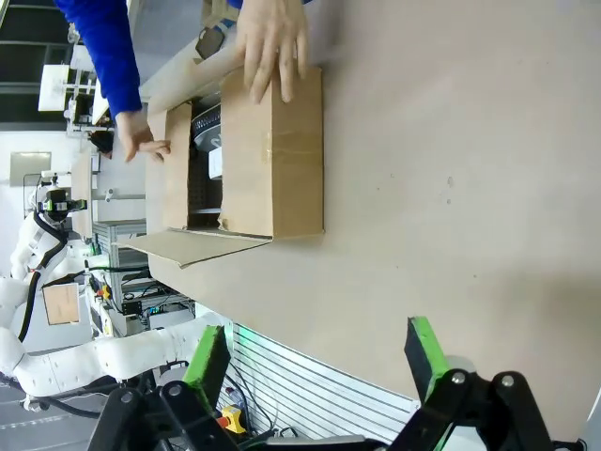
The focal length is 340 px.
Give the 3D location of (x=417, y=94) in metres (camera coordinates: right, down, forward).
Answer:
(0.140, -0.166, 0.371)

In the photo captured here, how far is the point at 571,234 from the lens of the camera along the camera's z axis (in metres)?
0.26

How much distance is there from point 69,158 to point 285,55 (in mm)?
5578

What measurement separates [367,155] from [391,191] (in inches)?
2.33

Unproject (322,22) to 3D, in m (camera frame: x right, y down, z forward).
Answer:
(0.033, -0.330, 0.463)

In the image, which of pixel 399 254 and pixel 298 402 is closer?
pixel 399 254

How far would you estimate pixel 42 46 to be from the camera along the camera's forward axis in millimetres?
3548

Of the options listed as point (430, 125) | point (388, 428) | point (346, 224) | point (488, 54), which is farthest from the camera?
point (388, 428)

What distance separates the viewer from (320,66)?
47.4 cm

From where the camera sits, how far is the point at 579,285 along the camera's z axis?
0.838ft

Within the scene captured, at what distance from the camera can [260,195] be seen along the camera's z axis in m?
0.43

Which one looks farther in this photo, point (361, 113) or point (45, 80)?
point (45, 80)

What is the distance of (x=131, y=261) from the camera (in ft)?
7.20

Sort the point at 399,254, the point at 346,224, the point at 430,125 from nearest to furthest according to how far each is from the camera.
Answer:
the point at 430,125
the point at 399,254
the point at 346,224

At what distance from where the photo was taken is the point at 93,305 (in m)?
2.41

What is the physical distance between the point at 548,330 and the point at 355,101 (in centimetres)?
37.1

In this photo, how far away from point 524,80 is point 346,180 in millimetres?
267

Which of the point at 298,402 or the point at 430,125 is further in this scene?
the point at 298,402

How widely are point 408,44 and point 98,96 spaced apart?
2.06 metres

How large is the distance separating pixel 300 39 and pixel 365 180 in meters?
0.20

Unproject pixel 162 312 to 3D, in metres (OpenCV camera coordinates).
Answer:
(-1.066, 0.615, 2.422)

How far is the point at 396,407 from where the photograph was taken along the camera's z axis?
22.59 inches

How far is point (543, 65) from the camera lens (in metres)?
0.26
